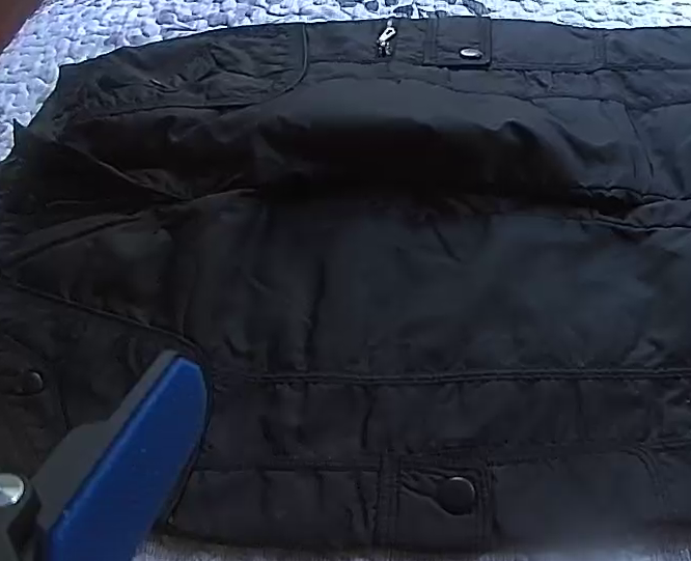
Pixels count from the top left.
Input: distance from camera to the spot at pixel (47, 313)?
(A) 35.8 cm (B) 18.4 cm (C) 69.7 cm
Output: (A) 35.8 cm
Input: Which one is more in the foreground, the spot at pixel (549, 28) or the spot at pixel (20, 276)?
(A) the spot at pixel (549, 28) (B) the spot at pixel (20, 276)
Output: (B) the spot at pixel (20, 276)
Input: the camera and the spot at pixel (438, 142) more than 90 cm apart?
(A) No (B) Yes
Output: (A) No
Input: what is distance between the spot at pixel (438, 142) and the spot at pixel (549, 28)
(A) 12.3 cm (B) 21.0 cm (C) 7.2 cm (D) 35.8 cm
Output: (B) 21.0 cm
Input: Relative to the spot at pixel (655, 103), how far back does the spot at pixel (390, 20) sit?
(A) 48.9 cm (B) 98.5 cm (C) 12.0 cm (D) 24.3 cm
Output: (C) 12.0 cm
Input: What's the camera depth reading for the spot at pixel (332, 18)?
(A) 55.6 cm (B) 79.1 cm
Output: (A) 55.6 cm
